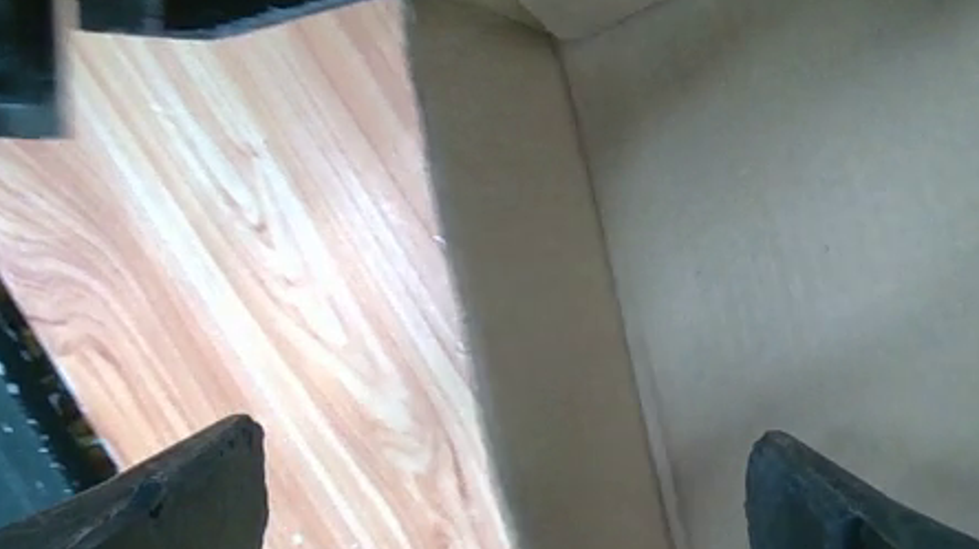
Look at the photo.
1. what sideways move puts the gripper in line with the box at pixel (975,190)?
right 85 mm
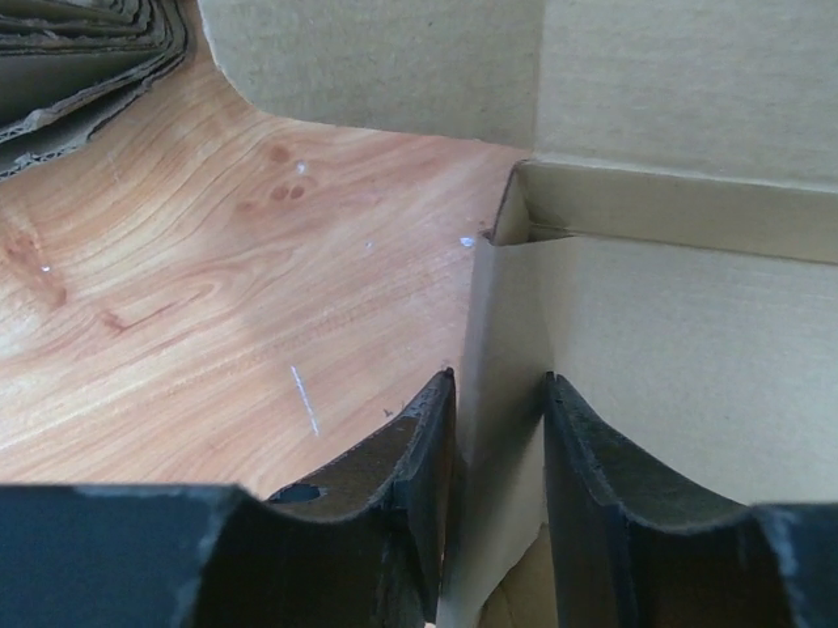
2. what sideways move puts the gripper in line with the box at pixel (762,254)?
right 67 mm
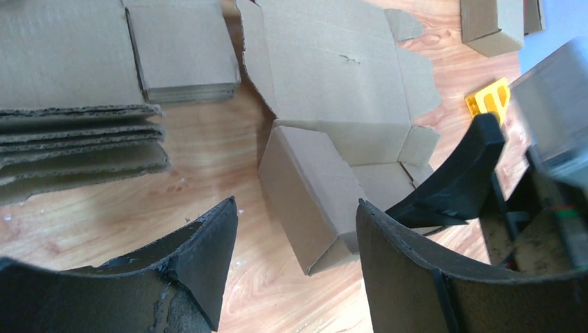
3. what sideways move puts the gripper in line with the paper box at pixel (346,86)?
right 44 mm
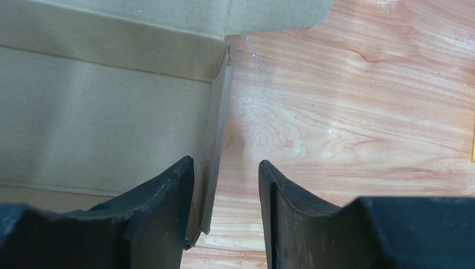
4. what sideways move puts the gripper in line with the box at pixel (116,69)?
left 76 mm
